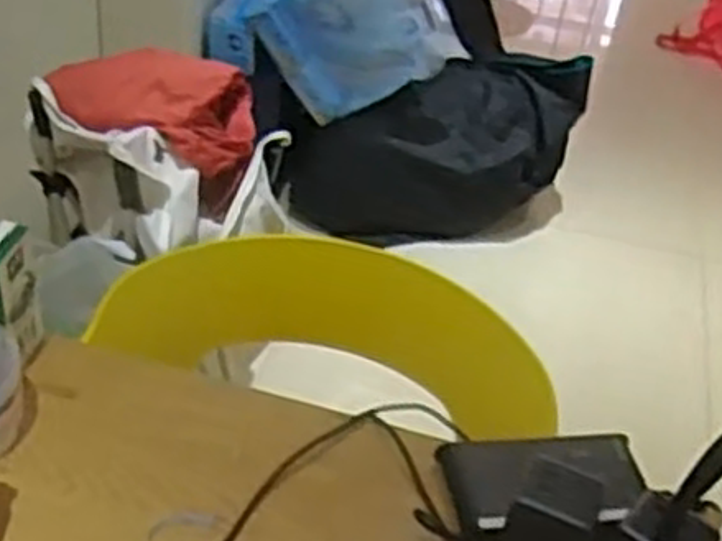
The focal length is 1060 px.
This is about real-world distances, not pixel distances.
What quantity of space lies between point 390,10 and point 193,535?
4.688 ft

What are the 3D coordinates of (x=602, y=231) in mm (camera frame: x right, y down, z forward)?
(521, -89, 2386)

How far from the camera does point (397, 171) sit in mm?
2227

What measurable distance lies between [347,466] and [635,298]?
145.3cm

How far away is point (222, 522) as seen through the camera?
818 millimetres

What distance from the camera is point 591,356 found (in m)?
2.209

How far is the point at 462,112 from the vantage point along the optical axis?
2172 mm

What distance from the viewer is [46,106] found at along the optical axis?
4.546ft

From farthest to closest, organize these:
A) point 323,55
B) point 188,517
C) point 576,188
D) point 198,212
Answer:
1. point 576,188
2. point 323,55
3. point 198,212
4. point 188,517

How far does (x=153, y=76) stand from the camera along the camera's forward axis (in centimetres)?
148.8

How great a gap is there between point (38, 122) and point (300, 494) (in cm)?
79.2

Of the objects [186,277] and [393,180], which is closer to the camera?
[186,277]

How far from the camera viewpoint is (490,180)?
2.240 meters

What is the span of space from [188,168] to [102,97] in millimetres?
182

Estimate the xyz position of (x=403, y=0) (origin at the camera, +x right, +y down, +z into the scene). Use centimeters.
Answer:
(7.7, -51.7, 202.1)

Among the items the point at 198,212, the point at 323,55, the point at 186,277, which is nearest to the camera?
the point at 186,277

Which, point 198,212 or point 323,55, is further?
point 323,55

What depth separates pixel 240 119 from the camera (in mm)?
1487

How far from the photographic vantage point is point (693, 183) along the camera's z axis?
8.884ft

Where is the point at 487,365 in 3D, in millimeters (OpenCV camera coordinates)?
(117, 89, 1025)

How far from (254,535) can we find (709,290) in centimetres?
163.5

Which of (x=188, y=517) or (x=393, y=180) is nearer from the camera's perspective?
(x=188, y=517)

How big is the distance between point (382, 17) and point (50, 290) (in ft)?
3.363
